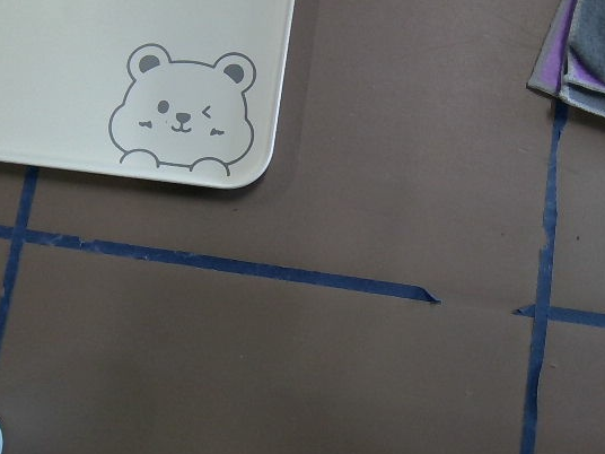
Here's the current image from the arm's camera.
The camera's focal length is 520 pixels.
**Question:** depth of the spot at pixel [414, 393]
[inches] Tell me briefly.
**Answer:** Approximately 14.7 in.

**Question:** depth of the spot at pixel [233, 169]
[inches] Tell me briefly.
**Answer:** Approximately 15.8 in.

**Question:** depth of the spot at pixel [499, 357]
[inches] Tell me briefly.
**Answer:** Approximately 14.7 in.

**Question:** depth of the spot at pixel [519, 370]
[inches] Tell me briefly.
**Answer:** Approximately 14.6 in.

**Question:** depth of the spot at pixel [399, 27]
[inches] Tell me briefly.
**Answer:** Approximately 16.2 in.

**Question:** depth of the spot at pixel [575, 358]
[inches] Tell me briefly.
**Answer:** Approximately 14.5 in.

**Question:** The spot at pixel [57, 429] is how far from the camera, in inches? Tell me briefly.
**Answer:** The camera is 15.2 in from the spot at pixel [57, 429].

